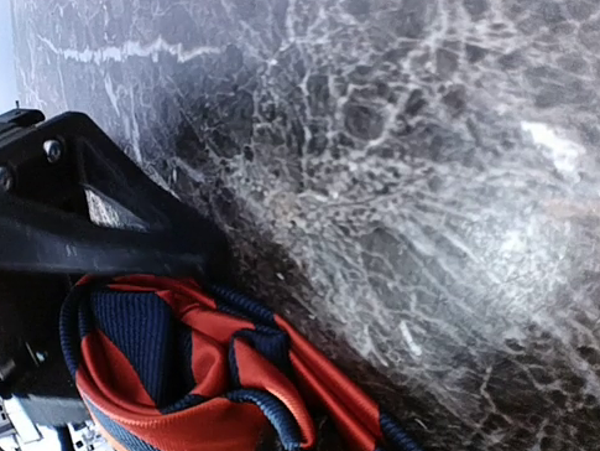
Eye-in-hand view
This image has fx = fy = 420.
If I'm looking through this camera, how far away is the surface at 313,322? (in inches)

Roughly 3.6 in.

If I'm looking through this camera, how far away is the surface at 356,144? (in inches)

Roughly 2.6 in.

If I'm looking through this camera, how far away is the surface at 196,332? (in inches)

Roughly 3.7 in.

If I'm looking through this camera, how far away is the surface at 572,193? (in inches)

Roughly 1.7 in.

